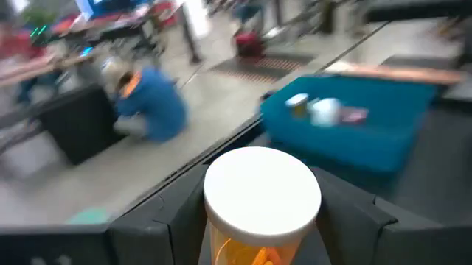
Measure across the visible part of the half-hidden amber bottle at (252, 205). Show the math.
Physical size ~ 4.0 cm
Opposite edges: (205, 205), (320, 205)
Apparent size = 320 - 205 = 115 px
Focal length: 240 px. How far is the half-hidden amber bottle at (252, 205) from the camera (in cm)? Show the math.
Distance from the camera = focal length * physical size / apparent size = 240 * 4.0 / 115 = 8.3 cm
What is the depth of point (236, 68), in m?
3.487
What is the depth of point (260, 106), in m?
0.492
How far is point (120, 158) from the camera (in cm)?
212.8
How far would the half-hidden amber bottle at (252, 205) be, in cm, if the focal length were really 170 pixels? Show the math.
Distance from the camera = focal length * physical size / apparent size = 170 * 4.0 / 115 = 5.9 cm
